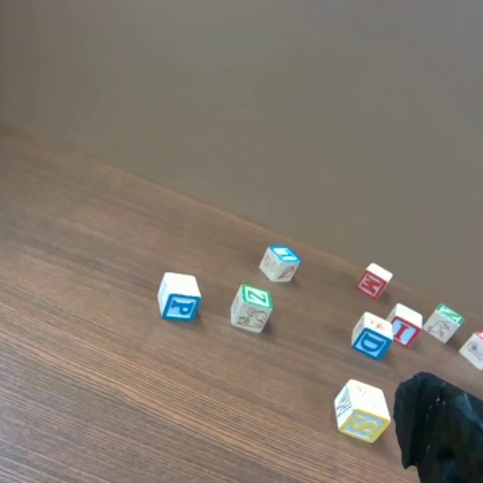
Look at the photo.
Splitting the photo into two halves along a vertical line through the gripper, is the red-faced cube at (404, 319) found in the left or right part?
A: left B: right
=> B: right
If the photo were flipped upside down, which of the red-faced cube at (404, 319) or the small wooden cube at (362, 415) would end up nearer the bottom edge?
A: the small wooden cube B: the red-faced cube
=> B: the red-faced cube
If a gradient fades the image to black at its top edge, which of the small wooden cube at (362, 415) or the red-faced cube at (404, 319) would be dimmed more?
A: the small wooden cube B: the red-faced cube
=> B: the red-faced cube
